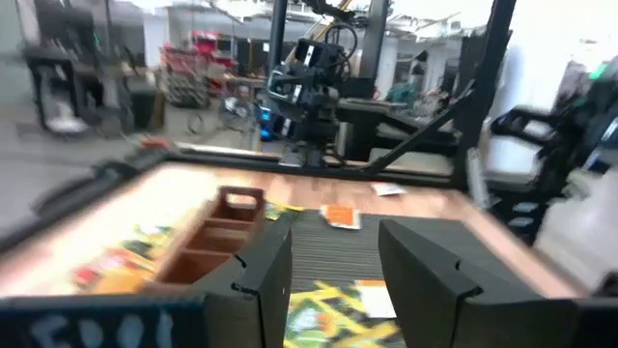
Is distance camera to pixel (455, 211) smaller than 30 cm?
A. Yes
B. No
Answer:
B
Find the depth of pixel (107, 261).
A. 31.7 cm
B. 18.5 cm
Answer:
A
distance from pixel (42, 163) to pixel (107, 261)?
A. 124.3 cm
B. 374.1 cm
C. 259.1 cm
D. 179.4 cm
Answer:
C
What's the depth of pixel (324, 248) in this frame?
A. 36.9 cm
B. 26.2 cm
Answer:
A
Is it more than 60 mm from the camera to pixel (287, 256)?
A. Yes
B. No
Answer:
A
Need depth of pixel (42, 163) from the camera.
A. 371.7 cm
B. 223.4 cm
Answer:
B
